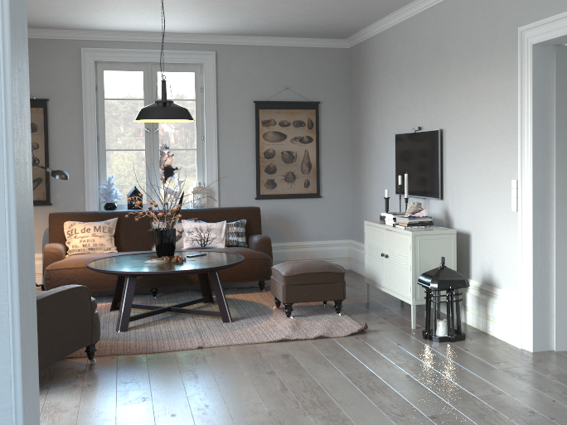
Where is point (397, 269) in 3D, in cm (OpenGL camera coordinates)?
(93, -46, -593)

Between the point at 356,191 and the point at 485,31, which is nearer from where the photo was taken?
the point at 485,31

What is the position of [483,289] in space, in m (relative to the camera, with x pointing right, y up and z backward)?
(1.52, -0.59, -5.52)

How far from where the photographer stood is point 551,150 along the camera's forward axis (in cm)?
482

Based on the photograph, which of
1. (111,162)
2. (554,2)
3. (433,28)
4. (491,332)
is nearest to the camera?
(554,2)

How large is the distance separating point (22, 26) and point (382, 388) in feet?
11.1

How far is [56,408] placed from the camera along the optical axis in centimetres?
408

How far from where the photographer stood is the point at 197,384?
442 centimetres

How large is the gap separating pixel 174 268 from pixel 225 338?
746mm

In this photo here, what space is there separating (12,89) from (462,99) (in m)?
5.08

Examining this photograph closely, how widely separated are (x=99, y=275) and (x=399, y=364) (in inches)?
131

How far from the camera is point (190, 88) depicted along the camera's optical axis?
8.38 meters

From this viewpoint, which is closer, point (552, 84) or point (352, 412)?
point (352, 412)

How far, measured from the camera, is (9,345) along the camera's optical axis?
1.16 meters

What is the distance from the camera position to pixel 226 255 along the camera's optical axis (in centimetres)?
656

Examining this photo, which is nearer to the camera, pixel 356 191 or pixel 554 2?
pixel 554 2

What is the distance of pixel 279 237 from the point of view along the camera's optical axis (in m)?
8.67

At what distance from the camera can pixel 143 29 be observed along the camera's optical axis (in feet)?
26.0

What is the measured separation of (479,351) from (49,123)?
17.3ft

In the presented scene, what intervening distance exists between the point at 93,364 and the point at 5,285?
13.0 ft

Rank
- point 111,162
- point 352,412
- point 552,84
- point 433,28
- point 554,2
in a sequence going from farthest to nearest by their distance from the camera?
1. point 111,162
2. point 433,28
3. point 552,84
4. point 554,2
5. point 352,412

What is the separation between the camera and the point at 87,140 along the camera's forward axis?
8123 mm

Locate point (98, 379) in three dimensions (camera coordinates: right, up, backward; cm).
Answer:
(-113, -102, -461)
